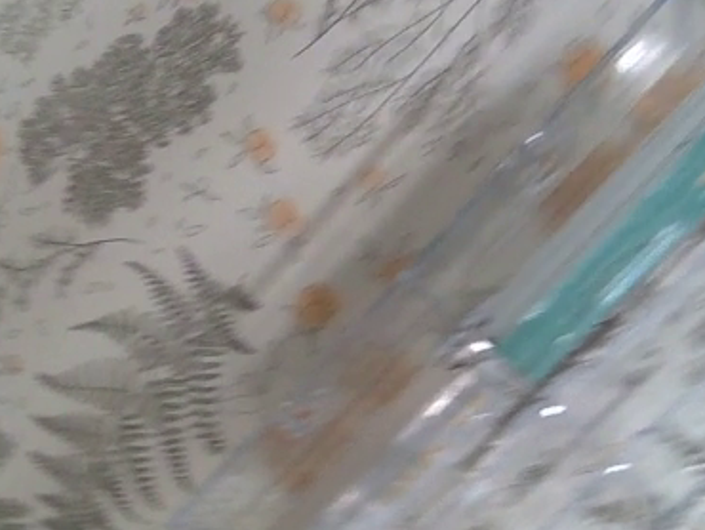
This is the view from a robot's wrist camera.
From the camera's point of view, which is nearer: the spot at (168, 8) or the spot at (677, 500)? -> The spot at (677, 500)
Determine whether the spot at (80, 185) or the spot at (296, 370) is closer to the camera. -> The spot at (296, 370)
Estimate the real-world distance between the spot at (677, 500) and the spot at (168, 8). No need to be exact. -> Around 30 cm
Tell me the distance from the viewpoint to the spot at (305, 183). No need to be exact. -> Around 32 cm
Quick one: depth of the spot at (113, 492)? No need to be exact. -> Around 32 cm
